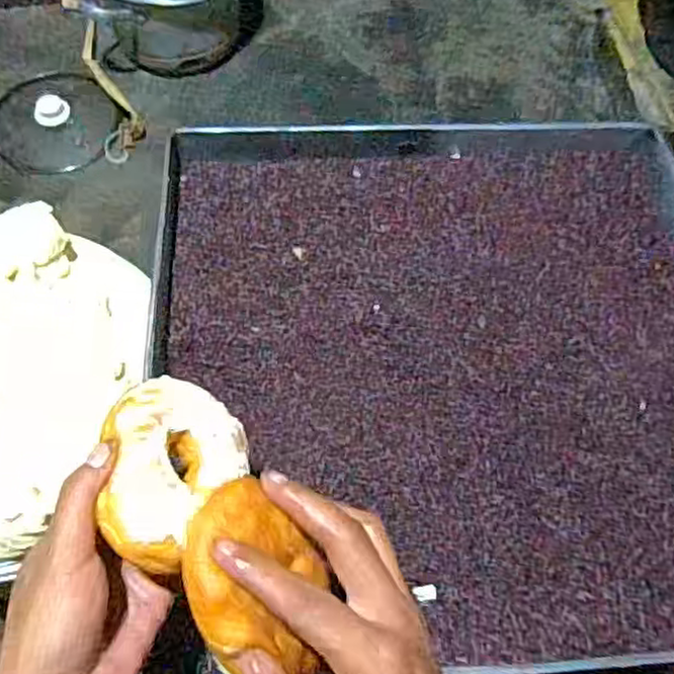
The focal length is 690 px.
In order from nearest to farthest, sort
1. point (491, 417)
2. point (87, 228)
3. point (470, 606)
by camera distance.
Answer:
point (470, 606)
point (491, 417)
point (87, 228)

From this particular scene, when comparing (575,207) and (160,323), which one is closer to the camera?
(160,323)

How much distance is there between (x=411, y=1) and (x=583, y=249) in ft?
2.953

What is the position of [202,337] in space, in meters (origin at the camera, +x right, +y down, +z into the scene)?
(-0.112, 0.000, 0.568)

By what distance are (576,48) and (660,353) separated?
0.929 m

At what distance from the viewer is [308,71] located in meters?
1.251

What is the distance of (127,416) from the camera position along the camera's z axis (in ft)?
1.162

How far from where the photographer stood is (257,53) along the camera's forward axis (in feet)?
4.187

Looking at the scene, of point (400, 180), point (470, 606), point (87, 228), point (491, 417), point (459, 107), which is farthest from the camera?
point (459, 107)

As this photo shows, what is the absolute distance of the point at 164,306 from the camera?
1.900ft

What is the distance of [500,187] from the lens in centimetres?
65.9

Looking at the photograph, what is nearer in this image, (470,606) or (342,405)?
(470,606)

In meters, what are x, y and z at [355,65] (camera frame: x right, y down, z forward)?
(0.033, -0.499, 1.257)

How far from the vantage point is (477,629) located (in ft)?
1.571

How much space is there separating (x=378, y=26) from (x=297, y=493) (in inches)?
46.17

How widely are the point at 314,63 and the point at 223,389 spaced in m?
0.902

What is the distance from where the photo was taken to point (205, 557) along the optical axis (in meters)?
0.315

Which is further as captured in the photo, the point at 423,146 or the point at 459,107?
the point at 459,107

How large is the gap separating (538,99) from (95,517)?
3.749ft

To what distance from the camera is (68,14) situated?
1251 millimetres

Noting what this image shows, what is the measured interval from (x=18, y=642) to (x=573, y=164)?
0.601 m

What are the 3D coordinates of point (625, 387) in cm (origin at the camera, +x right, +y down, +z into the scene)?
(22.6, 3.8, 55.9)

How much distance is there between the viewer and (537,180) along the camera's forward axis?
66.9 cm
